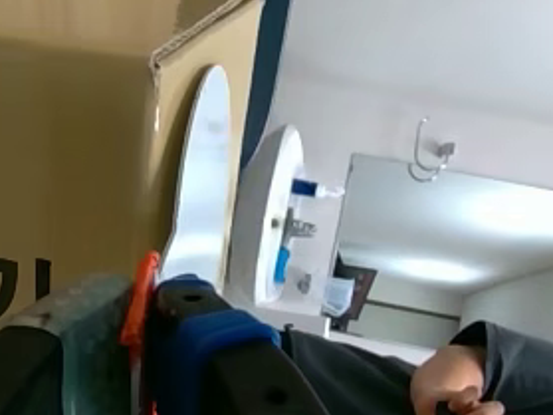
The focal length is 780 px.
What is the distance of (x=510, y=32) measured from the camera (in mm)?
2278

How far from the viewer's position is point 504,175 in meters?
2.79

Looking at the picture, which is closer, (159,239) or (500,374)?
(159,239)

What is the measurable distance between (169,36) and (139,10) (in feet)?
0.07

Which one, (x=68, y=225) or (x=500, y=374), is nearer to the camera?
(x=68, y=225)

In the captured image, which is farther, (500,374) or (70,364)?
(500,374)

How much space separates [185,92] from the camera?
145 mm

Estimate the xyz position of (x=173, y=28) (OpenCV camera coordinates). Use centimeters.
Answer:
(-1.9, -3.3, 14.6)

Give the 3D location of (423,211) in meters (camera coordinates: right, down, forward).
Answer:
(0.541, 0.020, 2.958)

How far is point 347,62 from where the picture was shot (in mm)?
2705

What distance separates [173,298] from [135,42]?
0.153 feet

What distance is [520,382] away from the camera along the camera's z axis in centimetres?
105.8

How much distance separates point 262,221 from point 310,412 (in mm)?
2352

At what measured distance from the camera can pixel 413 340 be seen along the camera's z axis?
10.357ft

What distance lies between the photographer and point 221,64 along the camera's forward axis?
0.551ft

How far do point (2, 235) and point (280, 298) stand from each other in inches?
102.59

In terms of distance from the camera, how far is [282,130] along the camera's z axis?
2483 millimetres

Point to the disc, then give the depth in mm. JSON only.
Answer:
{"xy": [207, 181], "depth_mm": 162}
